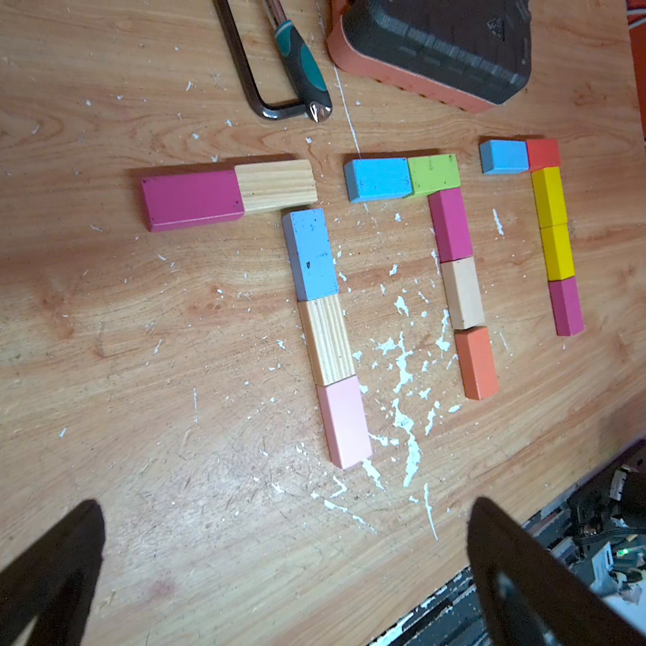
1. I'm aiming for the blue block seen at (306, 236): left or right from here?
right
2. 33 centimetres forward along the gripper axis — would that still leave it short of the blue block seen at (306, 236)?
No
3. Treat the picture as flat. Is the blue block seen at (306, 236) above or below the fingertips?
Above
